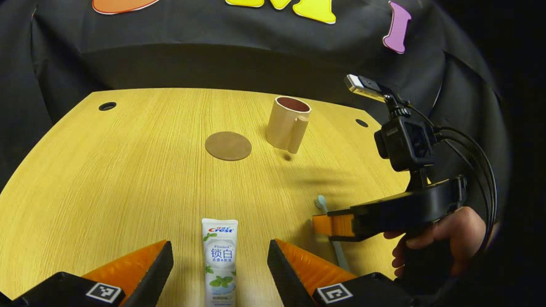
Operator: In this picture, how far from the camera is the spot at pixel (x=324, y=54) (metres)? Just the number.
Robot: 0.544
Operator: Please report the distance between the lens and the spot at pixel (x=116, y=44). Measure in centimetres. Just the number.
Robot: 33.7
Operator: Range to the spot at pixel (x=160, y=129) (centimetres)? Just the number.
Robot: 33.6
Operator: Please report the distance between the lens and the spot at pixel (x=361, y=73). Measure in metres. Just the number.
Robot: 0.618
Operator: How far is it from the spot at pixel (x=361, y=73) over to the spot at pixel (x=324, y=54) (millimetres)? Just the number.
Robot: 178
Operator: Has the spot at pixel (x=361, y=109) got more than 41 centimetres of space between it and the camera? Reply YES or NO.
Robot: YES
